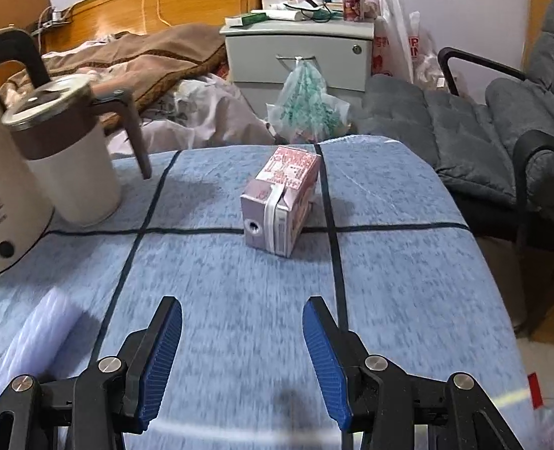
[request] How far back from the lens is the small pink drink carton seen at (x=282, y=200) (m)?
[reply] 0.200 meters
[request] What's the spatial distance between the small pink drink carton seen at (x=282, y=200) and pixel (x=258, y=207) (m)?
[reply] 0.017 meters
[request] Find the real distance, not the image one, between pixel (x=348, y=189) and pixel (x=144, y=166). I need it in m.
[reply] 0.191 meters
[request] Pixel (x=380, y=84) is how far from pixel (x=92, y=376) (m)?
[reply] 0.735 meters
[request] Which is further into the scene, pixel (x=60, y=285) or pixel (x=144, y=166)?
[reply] pixel (x=144, y=166)
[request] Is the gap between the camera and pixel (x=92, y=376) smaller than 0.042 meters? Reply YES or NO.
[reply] NO
